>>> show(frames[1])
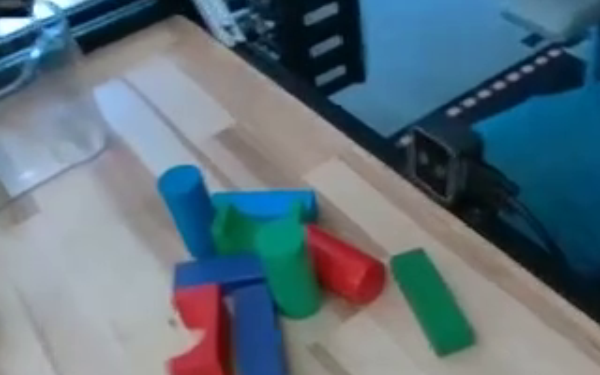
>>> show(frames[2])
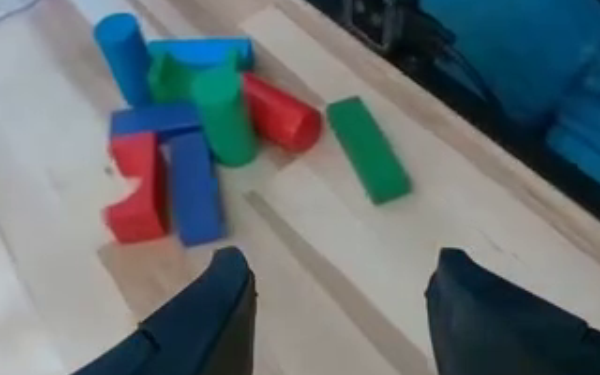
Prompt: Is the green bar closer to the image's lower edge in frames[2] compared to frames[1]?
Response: no

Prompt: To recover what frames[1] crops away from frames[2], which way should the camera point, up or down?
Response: down

